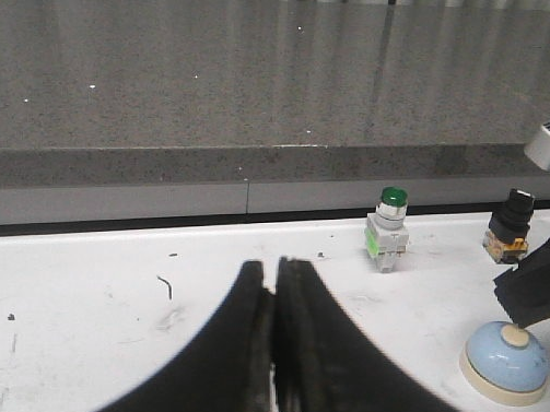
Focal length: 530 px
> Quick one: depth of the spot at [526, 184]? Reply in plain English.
Somewhere near 629 mm.
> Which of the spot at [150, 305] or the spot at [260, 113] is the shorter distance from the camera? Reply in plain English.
Should be the spot at [150, 305].
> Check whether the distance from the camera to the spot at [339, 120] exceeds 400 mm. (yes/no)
yes
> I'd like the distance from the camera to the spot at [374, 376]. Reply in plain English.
It's 75 mm away.
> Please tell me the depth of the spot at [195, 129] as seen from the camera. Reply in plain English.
It's 550 mm away.
